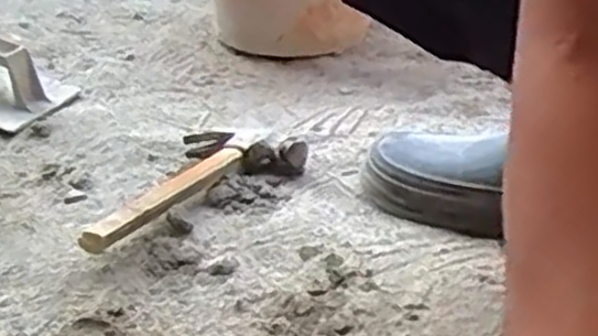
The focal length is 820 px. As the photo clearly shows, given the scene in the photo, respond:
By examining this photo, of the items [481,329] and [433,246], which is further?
[433,246]

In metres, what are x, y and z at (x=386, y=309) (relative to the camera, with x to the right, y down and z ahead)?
(0.059, 0.097, 0.581)

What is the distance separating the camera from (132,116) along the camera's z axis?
2.784 feet

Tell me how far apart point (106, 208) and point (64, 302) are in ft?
0.41

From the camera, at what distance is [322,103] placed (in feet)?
2.92

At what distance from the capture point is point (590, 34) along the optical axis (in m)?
0.28

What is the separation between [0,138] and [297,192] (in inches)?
12.31

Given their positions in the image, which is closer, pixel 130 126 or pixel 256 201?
pixel 256 201

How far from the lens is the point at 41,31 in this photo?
40.57 inches

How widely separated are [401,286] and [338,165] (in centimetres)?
17.5

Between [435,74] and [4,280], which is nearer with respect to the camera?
[4,280]

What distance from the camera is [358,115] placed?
841 mm

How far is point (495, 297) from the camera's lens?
58.8 cm

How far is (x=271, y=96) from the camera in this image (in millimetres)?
912

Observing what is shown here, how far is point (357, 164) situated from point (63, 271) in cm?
27.9

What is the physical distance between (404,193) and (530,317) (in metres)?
0.39

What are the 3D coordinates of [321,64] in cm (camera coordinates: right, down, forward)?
(2.4, -12.1, 98.8)

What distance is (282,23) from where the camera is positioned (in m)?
0.95

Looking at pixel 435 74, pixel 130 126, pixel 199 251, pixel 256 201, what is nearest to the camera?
pixel 199 251

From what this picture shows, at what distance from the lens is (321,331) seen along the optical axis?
0.56 meters

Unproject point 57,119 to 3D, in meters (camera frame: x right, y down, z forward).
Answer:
(-0.247, -0.050, 0.821)

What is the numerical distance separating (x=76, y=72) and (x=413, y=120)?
0.39 metres

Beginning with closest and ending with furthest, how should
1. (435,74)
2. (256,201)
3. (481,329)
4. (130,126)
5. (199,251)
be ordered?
(481,329) → (199,251) → (256,201) → (130,126) → (435,74)
